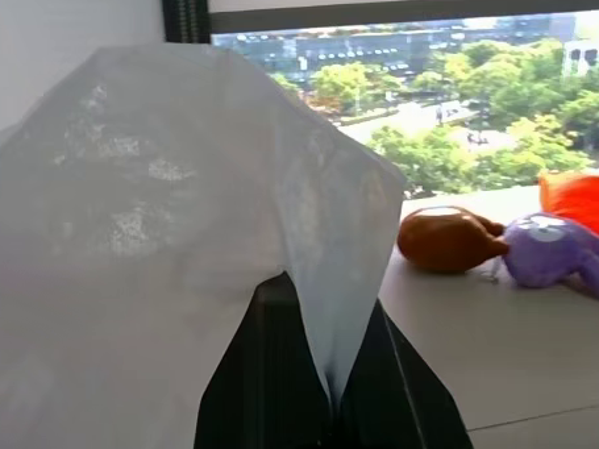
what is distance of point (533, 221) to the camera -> 474 millimeters
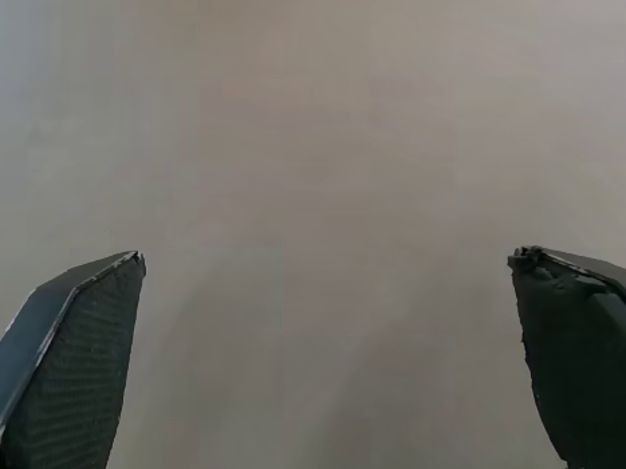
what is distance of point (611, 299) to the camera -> 73 millimeters
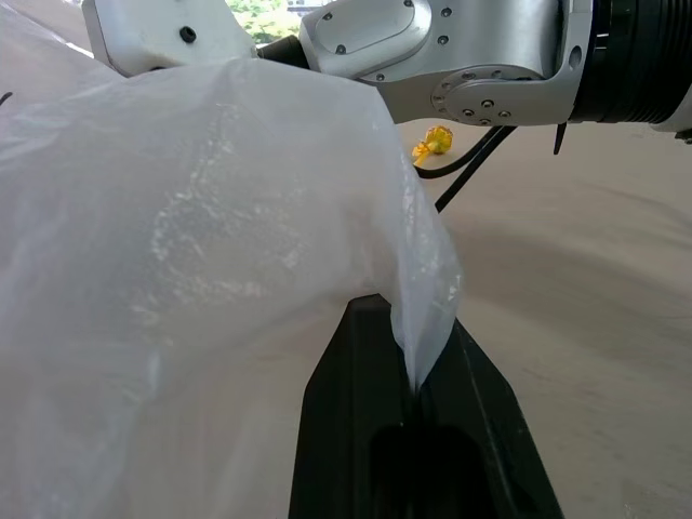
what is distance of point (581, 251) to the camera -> 264 millimeters
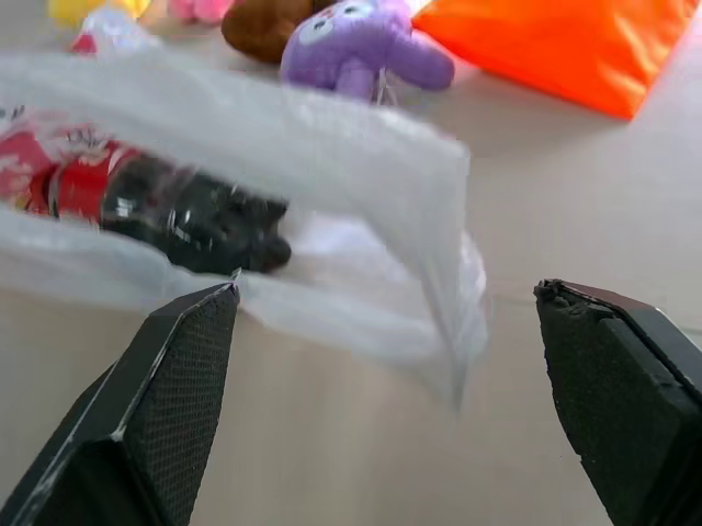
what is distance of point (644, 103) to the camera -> 255 millimeters
